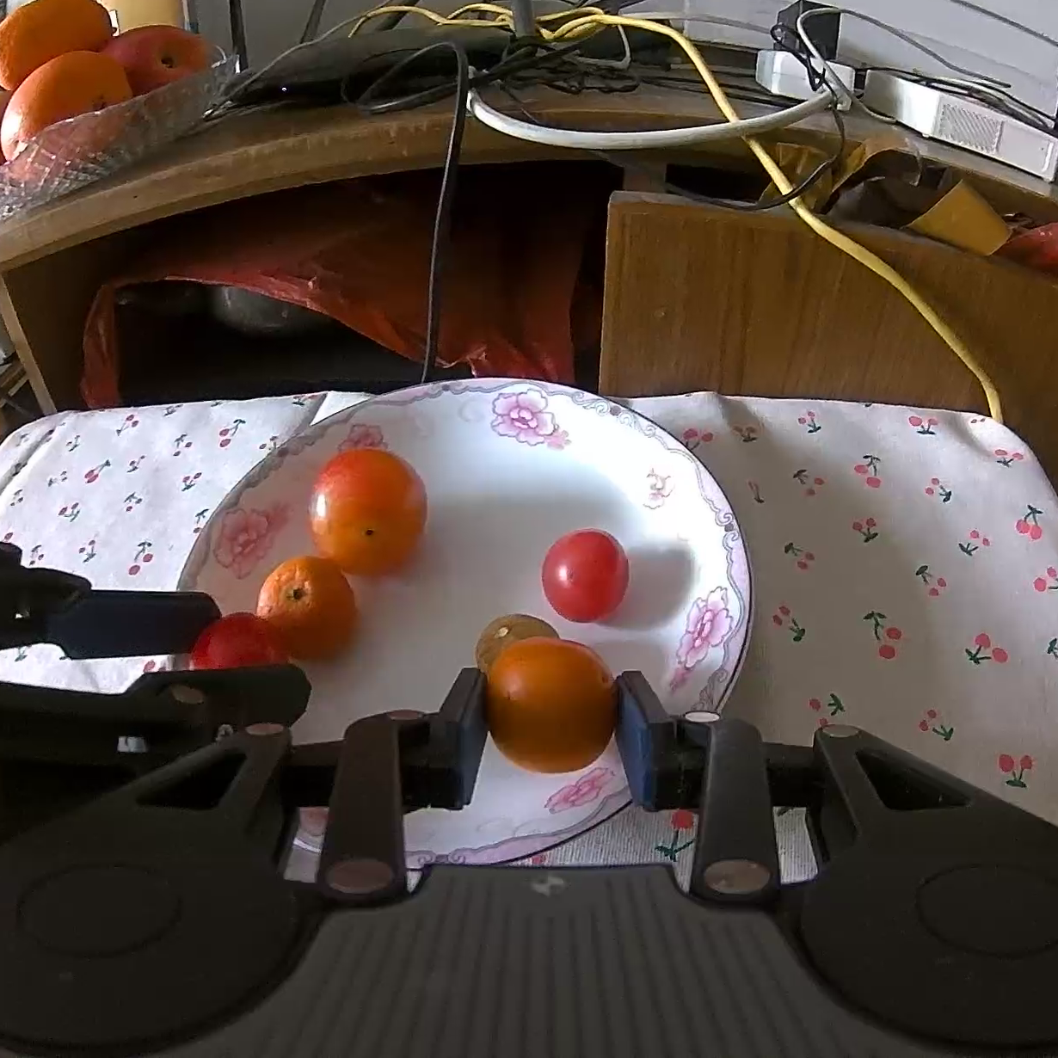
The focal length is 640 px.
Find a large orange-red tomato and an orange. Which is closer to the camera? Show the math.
Large orange-red tomato: pixel (367, 510), depth ≈ 20.2 cm
Orange: pixel (552, 704), depth ≈ 12.7 cm
Compare the depths: 12.7 < 20.2
Closer: orange
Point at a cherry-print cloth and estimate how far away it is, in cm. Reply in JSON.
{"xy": [929, 560], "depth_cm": 21.6}
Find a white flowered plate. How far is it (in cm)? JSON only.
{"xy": [473, 439], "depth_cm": 25.5}
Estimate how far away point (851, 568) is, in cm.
21.9
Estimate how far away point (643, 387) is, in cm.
29.8
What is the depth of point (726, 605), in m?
0.178
